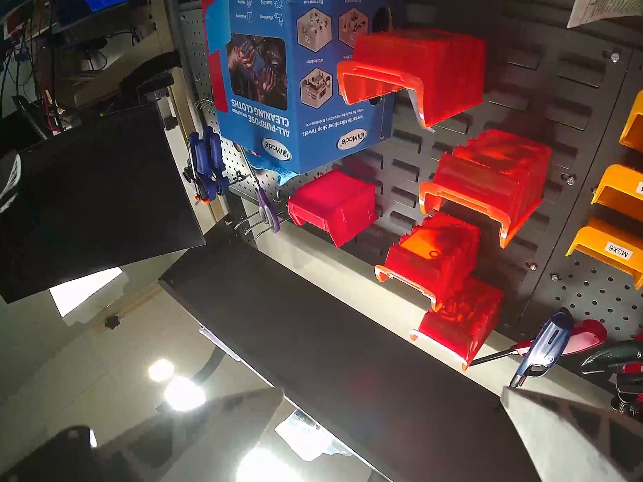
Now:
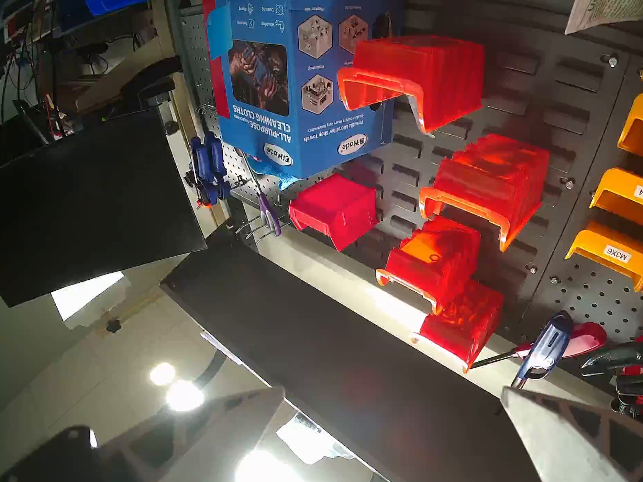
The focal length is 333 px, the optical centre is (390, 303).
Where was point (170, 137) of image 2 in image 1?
[168, 133]
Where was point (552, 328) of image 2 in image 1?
[552, 326]
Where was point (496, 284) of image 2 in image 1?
[496, 281]
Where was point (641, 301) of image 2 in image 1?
[641, 298]
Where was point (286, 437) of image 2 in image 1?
[284, 433]
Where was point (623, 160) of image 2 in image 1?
[625, 156]
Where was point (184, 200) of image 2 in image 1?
[183, 196]
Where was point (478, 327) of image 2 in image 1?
[478, 324]
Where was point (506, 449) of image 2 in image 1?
[504, 446]
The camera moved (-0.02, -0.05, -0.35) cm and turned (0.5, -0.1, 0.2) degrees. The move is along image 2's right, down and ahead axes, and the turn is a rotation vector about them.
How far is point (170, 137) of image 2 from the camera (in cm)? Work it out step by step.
Match in image 1: (168, 133)
Lens distortion: too large to triangulate
Estimated depth ≈ 104.7 cm
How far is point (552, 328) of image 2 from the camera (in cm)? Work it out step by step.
Match in image 1: (552, 326)
Lens distortion: small
Corrected for the turn = (552, 326) rotated by (-0.5, 0.1, -0.2) degrees = (553, 328)
Disparity in x = 553 - 552 = 1 px, too small to triangulate
Estimated depth ≈ 40.7 cm
